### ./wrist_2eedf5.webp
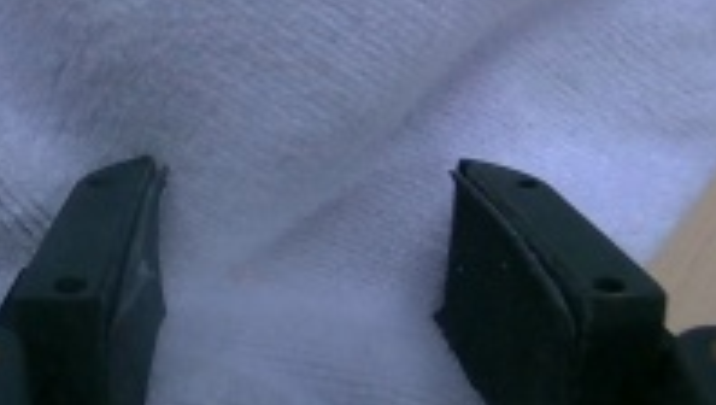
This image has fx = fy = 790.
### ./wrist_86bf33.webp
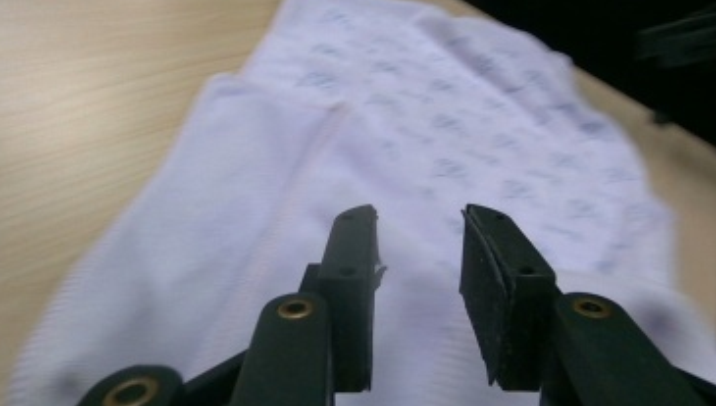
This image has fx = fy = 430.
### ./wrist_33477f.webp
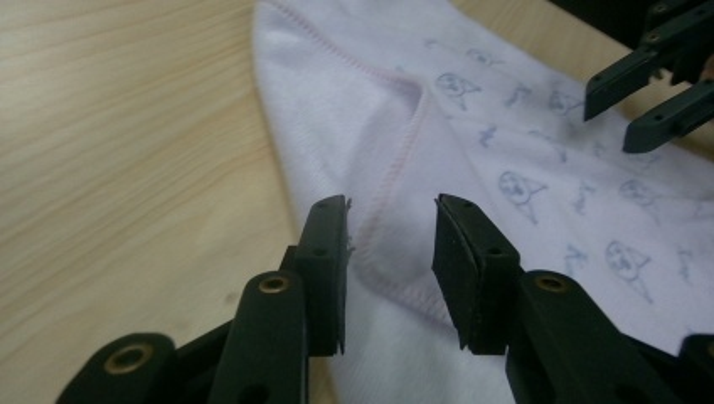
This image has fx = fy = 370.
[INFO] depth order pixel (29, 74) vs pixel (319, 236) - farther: Pixel (29, 74).
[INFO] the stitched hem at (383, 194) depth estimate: 5.5 inches.
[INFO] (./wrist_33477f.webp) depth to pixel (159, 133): 6.1 inches.
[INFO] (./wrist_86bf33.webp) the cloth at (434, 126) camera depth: 13.1 inches.
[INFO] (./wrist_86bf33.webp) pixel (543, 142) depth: 14.6 inches.
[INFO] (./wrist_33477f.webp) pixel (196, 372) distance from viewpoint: 2.5 inches.
